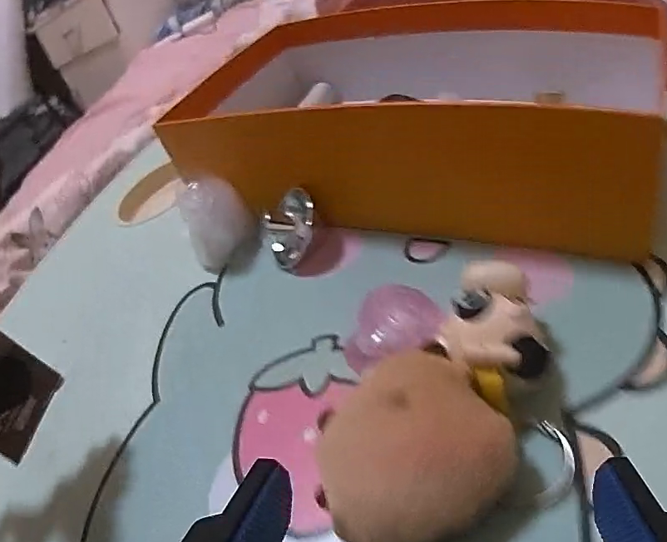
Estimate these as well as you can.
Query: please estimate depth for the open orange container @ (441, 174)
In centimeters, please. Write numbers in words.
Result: Nineteen centimetres
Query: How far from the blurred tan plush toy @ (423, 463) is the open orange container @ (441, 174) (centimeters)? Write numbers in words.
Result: Eleven centimetres
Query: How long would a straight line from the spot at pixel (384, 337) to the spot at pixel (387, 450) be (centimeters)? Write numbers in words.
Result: Six centimetres
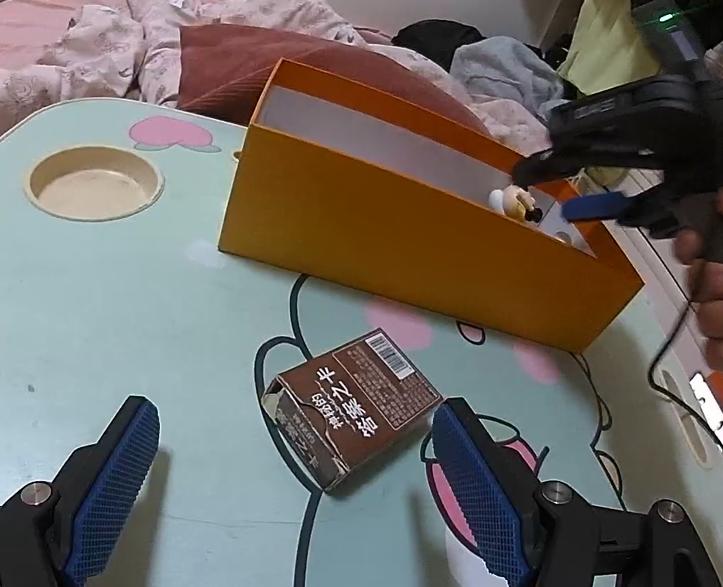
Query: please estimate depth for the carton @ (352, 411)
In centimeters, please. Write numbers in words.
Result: Fourteen centimetres
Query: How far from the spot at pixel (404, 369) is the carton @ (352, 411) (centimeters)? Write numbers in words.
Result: Three centimetres
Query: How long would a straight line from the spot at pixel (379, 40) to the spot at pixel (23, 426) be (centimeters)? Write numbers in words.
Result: One hundred thirty-two centimetres
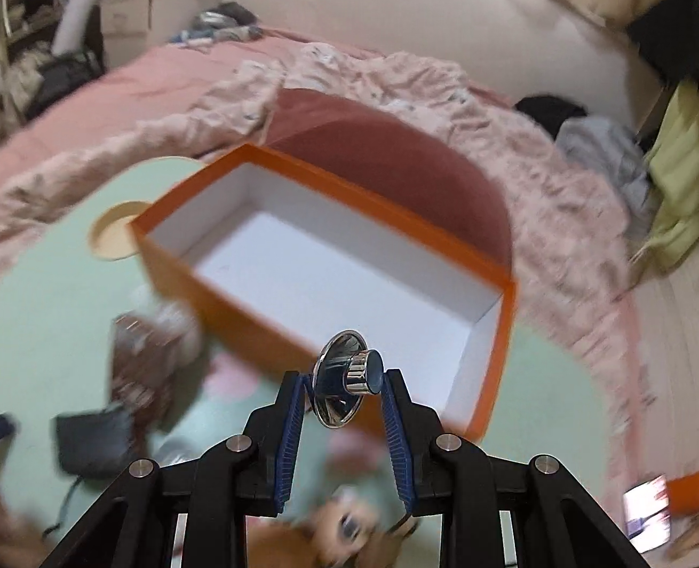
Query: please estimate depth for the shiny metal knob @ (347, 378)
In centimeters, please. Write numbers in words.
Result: Twelve centimetres
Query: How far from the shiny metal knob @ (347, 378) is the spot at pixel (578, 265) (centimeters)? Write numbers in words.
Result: Fifty-three centimetres
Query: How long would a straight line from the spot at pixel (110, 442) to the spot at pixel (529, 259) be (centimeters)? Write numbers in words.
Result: Fifty-seven centimetres
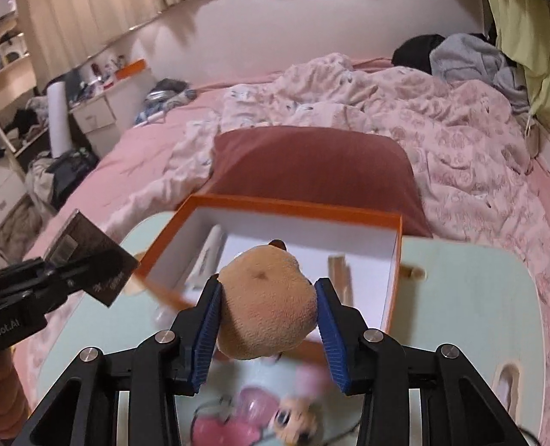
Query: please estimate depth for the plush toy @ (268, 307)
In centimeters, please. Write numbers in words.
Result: Eleven centimetres
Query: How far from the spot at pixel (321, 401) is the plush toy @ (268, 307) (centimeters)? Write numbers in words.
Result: Fourteen centimetres
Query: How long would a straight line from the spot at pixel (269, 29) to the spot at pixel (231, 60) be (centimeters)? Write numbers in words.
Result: Twenty-seven centimetres
